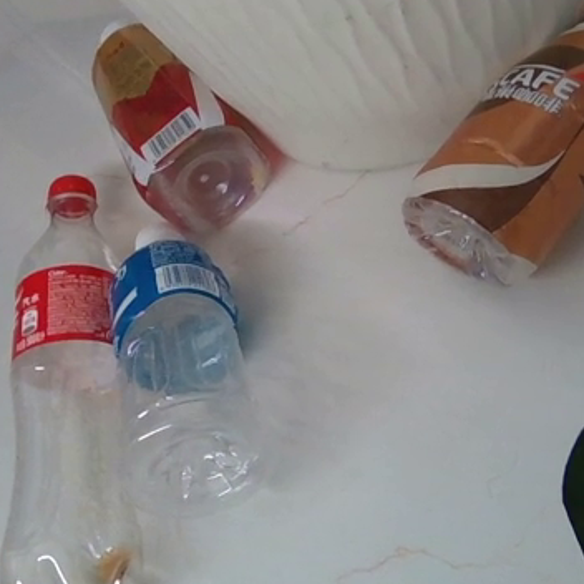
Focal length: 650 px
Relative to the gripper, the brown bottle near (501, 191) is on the right.
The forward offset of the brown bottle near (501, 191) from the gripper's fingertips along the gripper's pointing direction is 5.9 in.
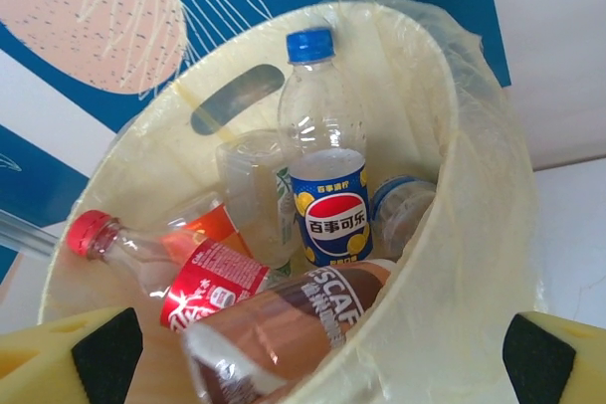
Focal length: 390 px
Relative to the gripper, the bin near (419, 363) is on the right.
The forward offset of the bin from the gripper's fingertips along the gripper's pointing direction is 0.8 in.
